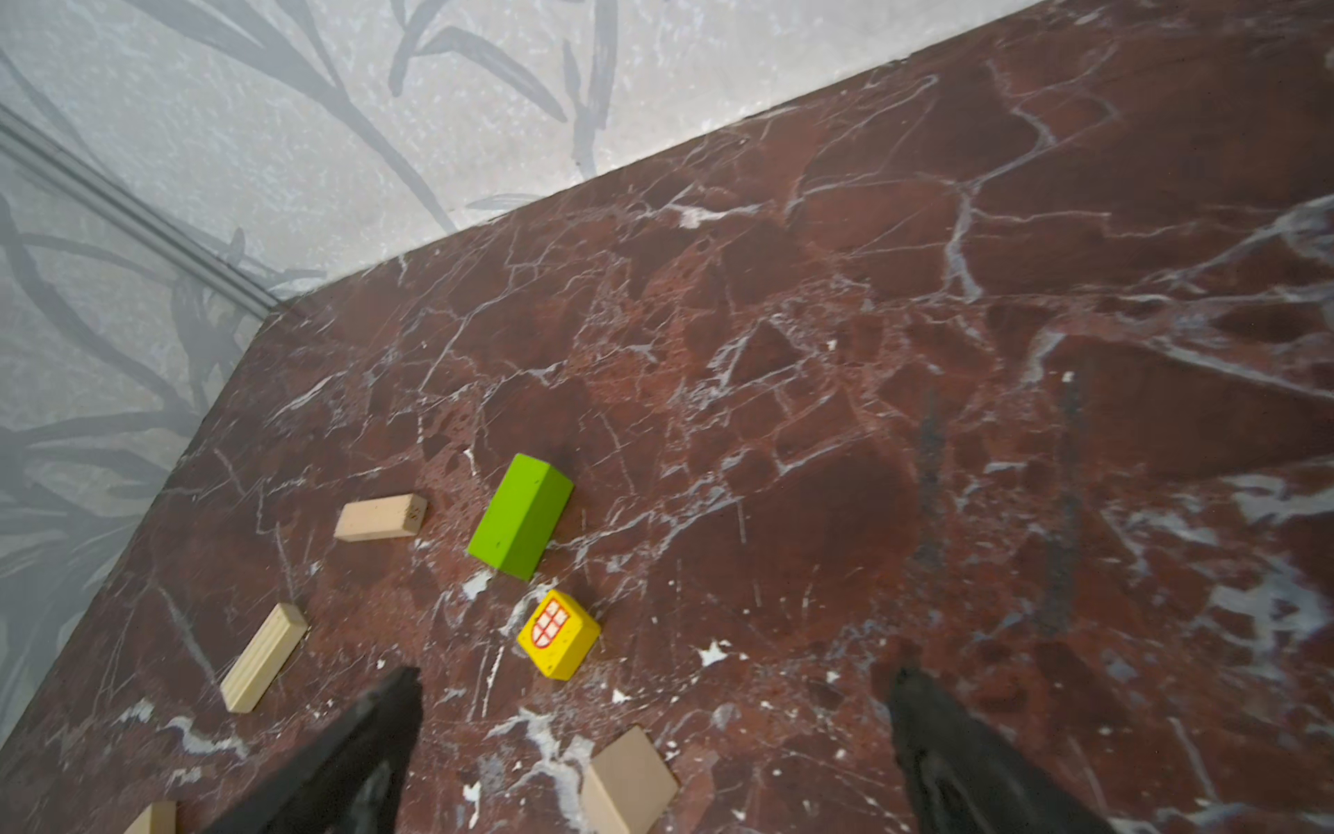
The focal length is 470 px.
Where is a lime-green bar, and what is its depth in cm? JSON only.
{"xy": [511, 536], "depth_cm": 26.4}
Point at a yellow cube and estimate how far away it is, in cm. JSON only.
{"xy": [558, 635], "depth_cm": 23.3}
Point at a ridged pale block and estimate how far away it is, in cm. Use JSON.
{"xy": [271, 647], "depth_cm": 32.9}
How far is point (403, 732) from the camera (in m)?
0.087
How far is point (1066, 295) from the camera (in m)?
0.224
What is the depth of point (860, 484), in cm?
22.5
